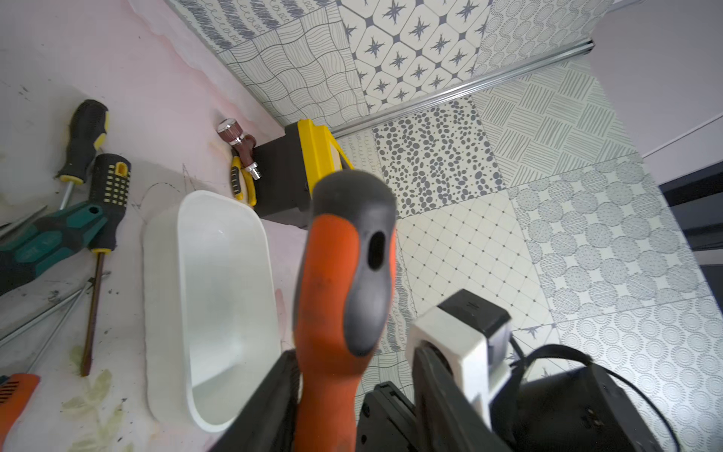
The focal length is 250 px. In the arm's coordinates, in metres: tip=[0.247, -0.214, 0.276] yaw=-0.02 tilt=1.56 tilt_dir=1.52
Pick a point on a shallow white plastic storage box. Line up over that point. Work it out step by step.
Shallow white plastic storage box: at (160, 282)
Where the gripper would land: (357, 363)
Error right in the picture ≈ 0.006 m, after correcting for the viewing angle (in raw pixels, the point is left of the landing spot)
Error up in the picture ≈ 0.137 m
Picture right, in the arm's axes = (cos(yaw), sin(yaw)) = (cos(-0.02), sin(-0.02)) = (1.000, -0.020)
Picture up, in the arm's axes = (-sin(yaw), cos(yaw)) = (0.020, 1.000)
Move = error right * picture right + error up * picture up = 0.006 * (1.000, -0.020) + 0.137 * (0.020, 1.000) = (0.009, 0.137) m
Goal = tip + move = (0.247, -0.214) + (0.009, 0.137) = (0.256, -0.077) m
Length of the move = sqrt(0.009^2 + 0.137^2) = 0.137 m
Lined up before moving (within 0.02 m)? 0.137 >= 0.02, so no
